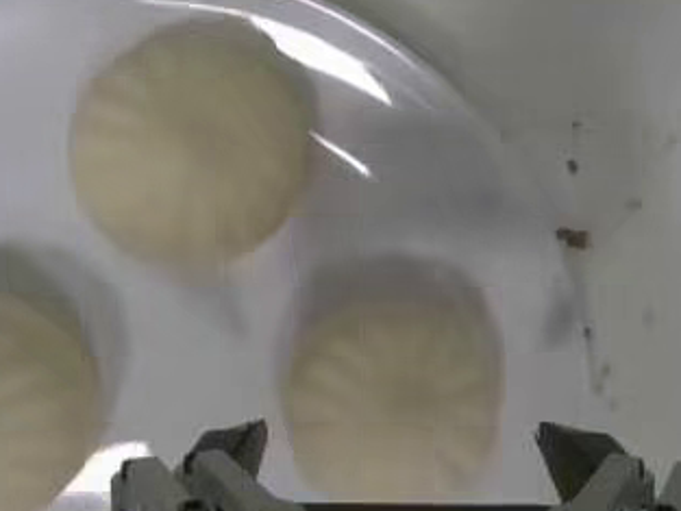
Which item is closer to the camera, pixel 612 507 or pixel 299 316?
pixel 612 507

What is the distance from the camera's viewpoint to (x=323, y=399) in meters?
0.25

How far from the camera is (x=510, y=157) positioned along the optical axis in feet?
0.88

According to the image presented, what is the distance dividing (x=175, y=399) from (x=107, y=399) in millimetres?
23

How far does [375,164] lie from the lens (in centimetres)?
25.9

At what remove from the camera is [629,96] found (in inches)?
11.06

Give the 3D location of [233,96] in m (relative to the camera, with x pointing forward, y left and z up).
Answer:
(0.251, 0.037, 0.055)

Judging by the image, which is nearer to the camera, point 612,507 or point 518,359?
point 612,507

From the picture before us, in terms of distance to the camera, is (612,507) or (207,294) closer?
(612,507)

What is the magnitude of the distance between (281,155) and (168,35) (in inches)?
2.18

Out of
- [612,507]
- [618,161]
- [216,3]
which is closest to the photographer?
[612,507]

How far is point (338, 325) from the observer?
257 mm

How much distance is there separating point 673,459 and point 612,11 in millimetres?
180

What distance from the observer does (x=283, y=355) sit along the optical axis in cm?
25.9

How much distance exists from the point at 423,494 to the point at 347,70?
15.3 centimetres

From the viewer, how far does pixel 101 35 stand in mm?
246

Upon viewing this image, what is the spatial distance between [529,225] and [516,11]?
85 millimetres

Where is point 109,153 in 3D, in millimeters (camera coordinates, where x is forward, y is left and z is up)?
(252, 80, 35)

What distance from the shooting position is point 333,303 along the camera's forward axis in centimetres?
26.1

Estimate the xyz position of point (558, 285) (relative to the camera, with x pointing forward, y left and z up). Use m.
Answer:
(0.266, -0.082, -0.012)

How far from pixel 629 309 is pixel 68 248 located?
21.1 cm

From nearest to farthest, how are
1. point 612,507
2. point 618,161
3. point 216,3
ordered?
1. point 612,507
2. point 216,3
3. point 618,161

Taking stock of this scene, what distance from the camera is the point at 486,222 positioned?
26.4 centimetres
